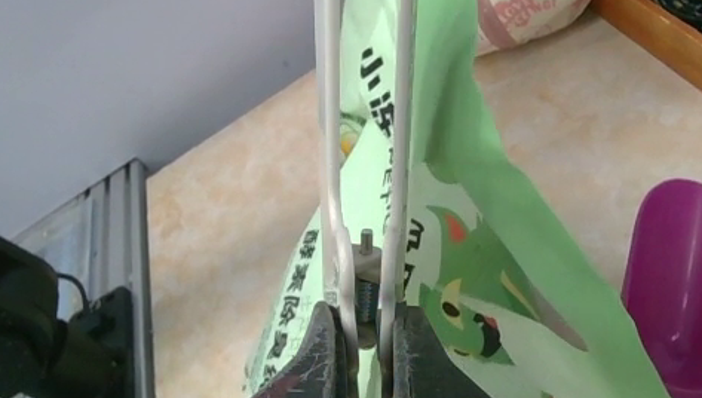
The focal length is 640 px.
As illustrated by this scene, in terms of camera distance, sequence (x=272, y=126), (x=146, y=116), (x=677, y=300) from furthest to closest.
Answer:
(x=146, y=116) > (x=272, y=126) > (x=677, y=300)

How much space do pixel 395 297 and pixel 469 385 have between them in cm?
3.9

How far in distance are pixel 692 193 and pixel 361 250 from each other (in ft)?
0.900

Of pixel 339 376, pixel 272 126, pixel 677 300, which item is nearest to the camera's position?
pixel 339 376

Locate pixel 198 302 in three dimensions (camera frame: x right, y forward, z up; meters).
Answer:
(-0.132, 0.569, -0.091)

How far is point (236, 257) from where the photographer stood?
0.582 metres

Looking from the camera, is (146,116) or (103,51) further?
(146,116)

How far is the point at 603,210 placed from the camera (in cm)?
41.7

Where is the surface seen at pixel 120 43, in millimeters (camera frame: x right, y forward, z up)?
(-241, 707, 163)

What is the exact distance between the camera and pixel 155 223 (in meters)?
0.686

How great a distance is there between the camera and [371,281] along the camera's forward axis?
0.437ft

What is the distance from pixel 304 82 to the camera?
0.713 metres

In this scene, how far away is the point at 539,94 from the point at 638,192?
0.138m

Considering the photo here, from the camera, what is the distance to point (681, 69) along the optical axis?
446 millimetres

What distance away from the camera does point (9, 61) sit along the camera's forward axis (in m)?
0.691

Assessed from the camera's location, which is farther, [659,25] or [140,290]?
[140,290]

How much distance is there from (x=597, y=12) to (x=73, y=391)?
1.721ft

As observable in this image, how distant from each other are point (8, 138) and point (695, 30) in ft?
2.265

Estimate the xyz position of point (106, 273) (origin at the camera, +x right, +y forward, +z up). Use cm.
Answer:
(-24.6, 66.7, -7.7)

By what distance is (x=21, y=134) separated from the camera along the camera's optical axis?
0.741 meters

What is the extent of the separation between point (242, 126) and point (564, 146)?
0.373 m

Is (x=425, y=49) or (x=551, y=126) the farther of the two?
(x=551, y=126)

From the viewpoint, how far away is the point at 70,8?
26.54 inches
